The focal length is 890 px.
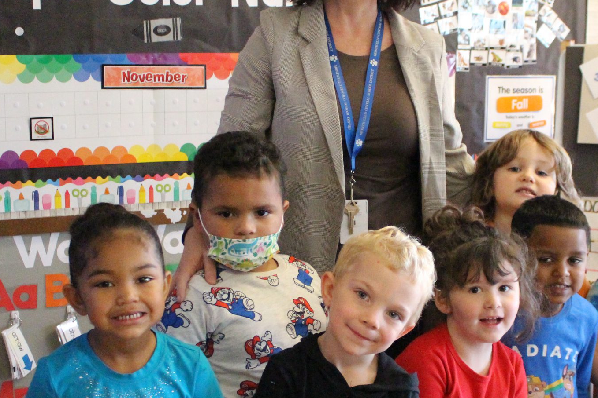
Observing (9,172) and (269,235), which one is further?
(9,172)

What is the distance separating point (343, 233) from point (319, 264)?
81 mm

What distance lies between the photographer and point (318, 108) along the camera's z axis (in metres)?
1.76

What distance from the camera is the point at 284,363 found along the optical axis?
136 centimetres

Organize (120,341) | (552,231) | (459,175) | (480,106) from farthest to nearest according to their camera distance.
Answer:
(480,106)
(459,175)
(552,231)
(120,341)

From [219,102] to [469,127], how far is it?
0.95 meters

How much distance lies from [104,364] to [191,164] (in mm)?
1587

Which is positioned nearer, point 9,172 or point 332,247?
point 332,247

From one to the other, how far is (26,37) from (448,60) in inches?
55.7

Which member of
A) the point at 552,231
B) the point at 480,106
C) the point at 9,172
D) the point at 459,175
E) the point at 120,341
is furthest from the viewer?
the point at 480,106

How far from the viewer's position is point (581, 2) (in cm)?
334

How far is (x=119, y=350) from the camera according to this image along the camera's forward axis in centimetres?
138

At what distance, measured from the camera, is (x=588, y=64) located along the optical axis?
9.19 ft

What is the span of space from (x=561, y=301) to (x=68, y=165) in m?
1.66

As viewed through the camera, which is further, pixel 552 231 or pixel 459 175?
pixel 459 175

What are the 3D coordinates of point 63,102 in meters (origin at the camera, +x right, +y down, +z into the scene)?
(-0.71, -0.29, 2.74)

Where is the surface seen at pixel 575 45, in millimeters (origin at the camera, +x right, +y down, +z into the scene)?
(899, -502, 2859)

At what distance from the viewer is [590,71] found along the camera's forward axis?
110 inches

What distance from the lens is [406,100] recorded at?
1.82m

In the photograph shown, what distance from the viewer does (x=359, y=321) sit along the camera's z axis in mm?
1323

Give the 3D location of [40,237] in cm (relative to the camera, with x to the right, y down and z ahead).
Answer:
(-79, 12, 278)

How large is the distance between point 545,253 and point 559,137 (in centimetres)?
129

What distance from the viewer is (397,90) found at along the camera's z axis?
1.81 m
